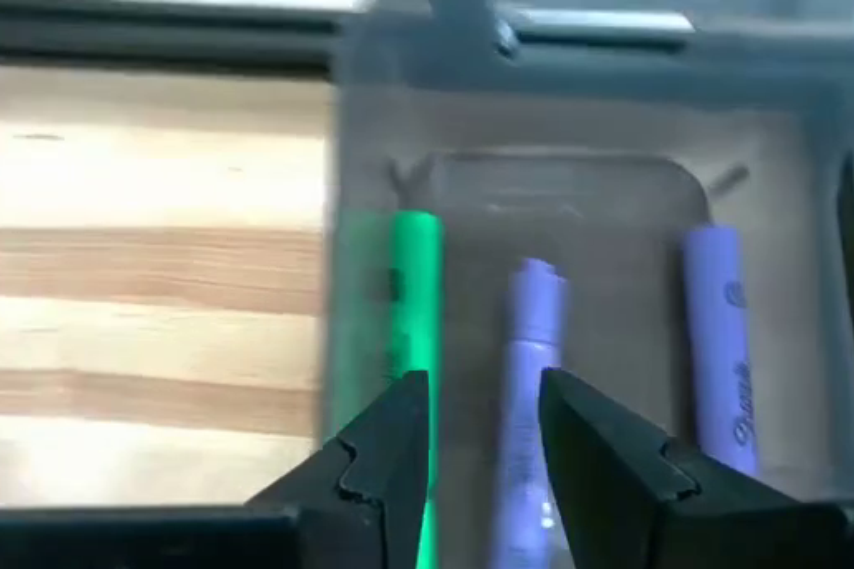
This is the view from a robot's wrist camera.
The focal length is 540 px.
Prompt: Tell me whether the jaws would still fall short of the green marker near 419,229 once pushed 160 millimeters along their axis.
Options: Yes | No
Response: No

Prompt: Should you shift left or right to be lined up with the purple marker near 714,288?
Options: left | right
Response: right

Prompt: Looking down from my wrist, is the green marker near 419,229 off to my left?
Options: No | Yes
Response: Yes

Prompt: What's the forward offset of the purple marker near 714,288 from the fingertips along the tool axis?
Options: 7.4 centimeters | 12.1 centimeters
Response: 7.4 centimeters

